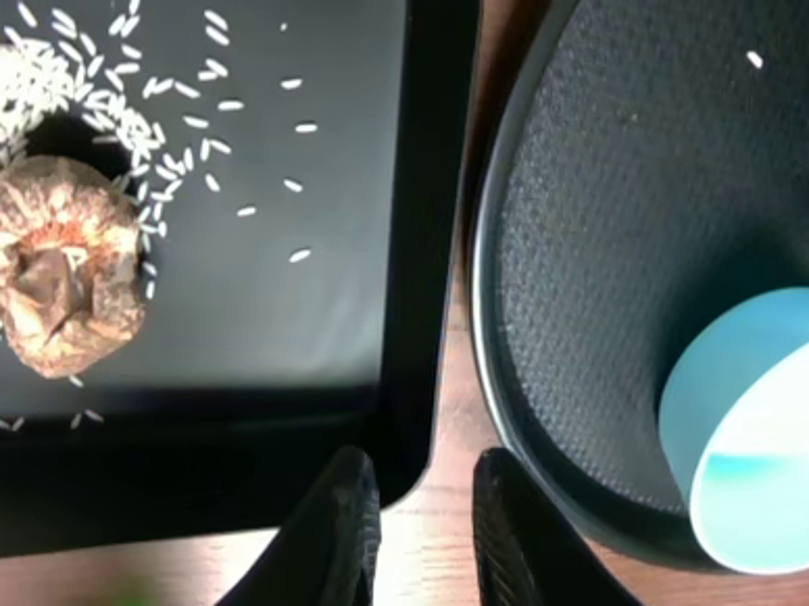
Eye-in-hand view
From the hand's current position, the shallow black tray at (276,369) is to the left.
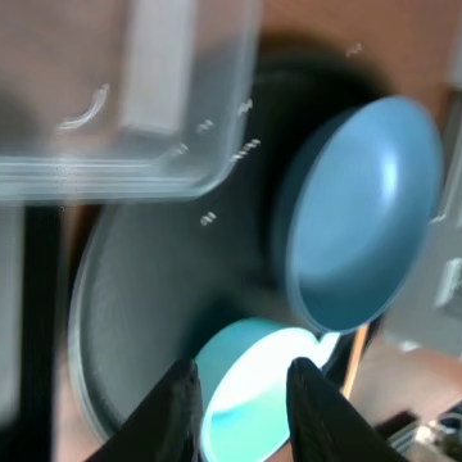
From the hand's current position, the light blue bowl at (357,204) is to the right.
